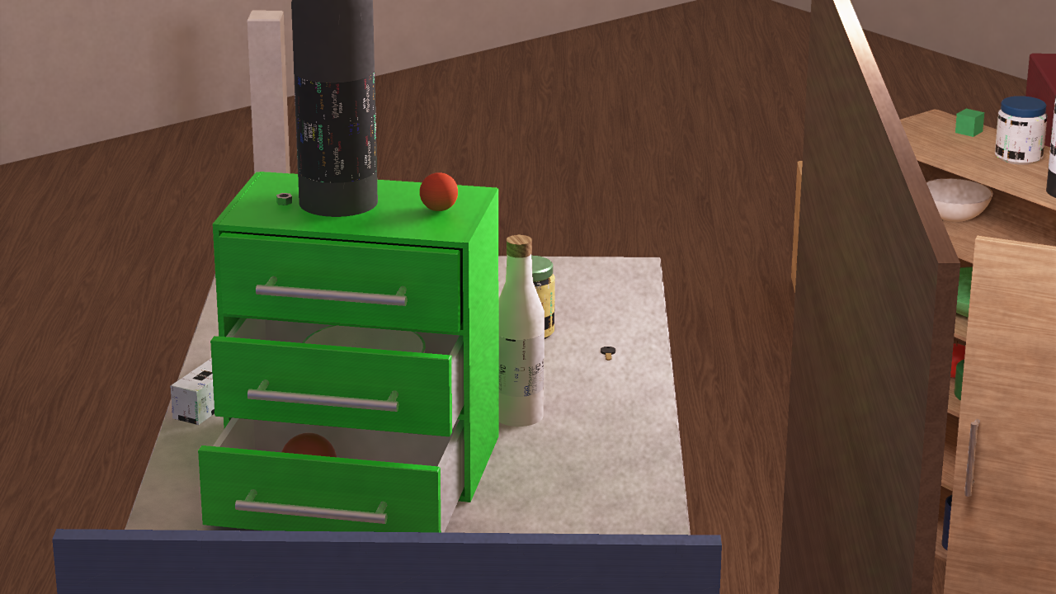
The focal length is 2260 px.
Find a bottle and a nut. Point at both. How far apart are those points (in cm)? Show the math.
Bottle: pixel (520, 340), depth: about 268.4 cm
Nut: pixel (284, 199), depth: about 252.6 cm
Difference across the image: about 30.8 cm
Depth difference = 268.4 - 252.6 = 15.8 cm
Total distance = sqrt(difference across the image^2 + depth difference^2) = sqrt(30.8^2 + 15.8^2) = 34.6 cm
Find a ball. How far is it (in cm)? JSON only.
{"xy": [438, 191], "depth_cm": 248.8}
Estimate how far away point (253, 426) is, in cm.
262.3
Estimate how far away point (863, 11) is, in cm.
692.7
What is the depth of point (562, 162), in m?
5.854
